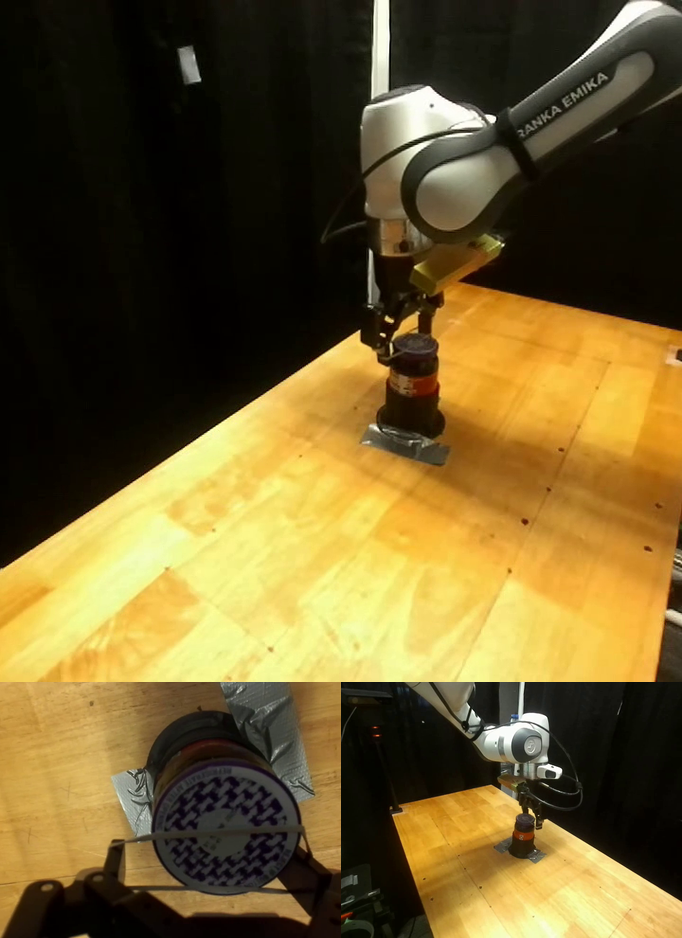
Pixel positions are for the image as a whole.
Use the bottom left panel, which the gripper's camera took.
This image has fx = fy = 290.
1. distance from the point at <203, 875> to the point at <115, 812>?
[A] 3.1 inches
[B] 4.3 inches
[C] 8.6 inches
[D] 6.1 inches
D
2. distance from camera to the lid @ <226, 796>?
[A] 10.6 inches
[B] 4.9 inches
B
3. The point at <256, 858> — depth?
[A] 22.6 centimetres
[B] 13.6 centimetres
B
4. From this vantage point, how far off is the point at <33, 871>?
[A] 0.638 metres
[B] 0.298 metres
B
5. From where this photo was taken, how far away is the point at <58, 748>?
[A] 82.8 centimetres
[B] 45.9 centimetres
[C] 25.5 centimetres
C
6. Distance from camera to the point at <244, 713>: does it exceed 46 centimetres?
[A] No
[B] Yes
A
